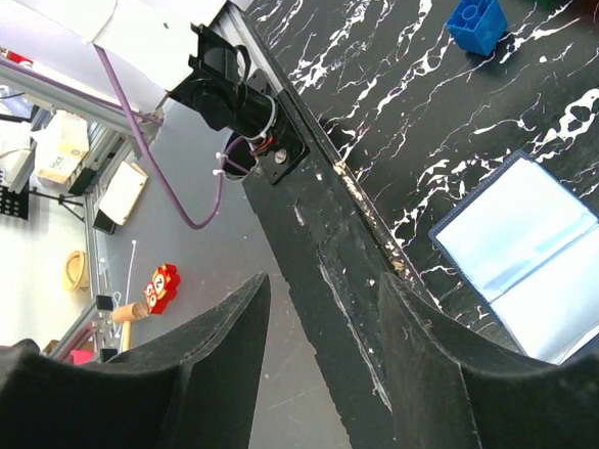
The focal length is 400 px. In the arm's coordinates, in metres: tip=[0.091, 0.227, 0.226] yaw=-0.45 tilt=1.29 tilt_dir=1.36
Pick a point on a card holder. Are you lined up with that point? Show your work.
Card holder: at (555, 273)
Spot straight below the gripper: (498, 327)
Error right in the picture ≈ 0.046 m
Error up in the picture ≈ 0.034 m
Picture right, in the arm's axes = (cos(yaw), sin(yaw)) = (cos(-0.45), sin(-0.45)) = (0.900, -0.435)
Picture up, in the arm's axes = (-sin(yaw), cos(yaw)) = (0.435, 0.900)
Move = error right × picture right + error up × picture up = 0.046 × (0.900, -0.435) + 0.034 × (0.435, 0.900) = (0.056, 0.011) m
Target = tip + move = (0.091, 0.227) + (0.056, 0.011) = (0.147, 0.238) m
Length of the move = √(0.056² + 0.011²) = 0.057 m
Lined up (within 0.02 m)? 0.057 ≥ 0.02, so no
